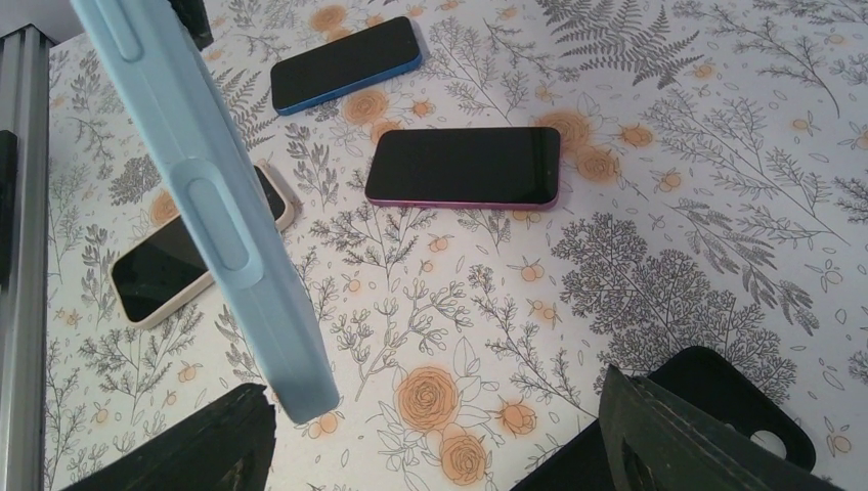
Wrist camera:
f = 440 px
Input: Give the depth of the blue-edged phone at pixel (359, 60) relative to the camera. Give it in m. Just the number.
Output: 0.412
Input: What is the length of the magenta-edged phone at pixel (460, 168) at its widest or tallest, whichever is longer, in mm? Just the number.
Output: 145
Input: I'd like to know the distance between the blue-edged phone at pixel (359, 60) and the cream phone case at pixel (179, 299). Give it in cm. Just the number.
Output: 26.1
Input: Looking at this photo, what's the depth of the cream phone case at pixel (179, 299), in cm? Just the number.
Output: 33.3
